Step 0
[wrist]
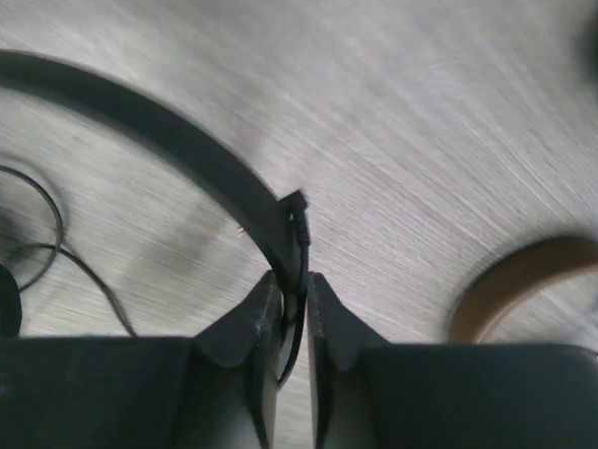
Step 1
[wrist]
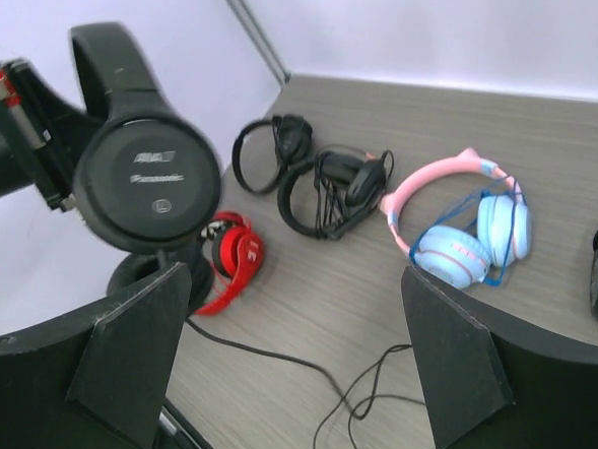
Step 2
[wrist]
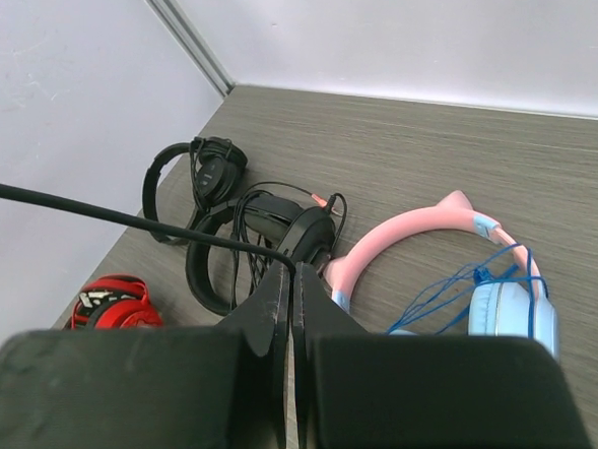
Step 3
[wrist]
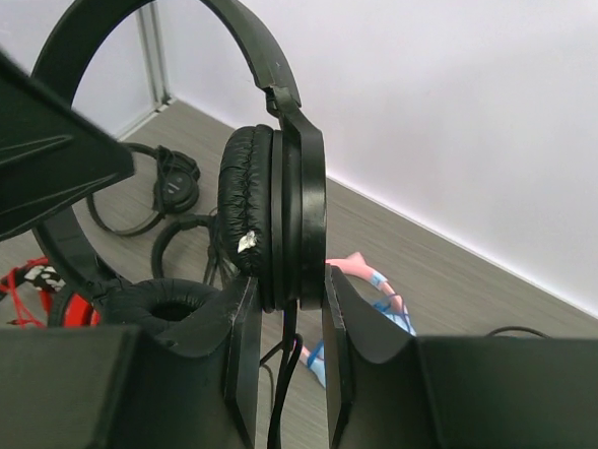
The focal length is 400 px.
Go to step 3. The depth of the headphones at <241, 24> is 14 cm.
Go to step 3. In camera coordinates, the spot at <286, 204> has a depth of 13 cm.
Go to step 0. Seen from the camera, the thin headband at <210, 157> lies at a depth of 13 cm.
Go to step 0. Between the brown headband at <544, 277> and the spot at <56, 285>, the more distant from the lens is the brown headband at <544, 277>.
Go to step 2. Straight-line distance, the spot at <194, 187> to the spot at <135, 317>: 19 cm.
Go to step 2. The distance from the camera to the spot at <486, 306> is 28 cm.
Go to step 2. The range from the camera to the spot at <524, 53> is 40 cm.
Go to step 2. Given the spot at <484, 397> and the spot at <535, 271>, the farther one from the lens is the spot at <535, 271>.
